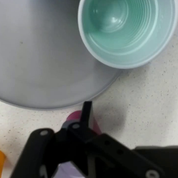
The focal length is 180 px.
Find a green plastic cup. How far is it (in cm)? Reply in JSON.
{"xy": [128, 44], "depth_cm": 22.0}
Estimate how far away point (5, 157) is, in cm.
34.0
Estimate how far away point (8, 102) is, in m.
0.281
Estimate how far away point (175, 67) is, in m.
0.338
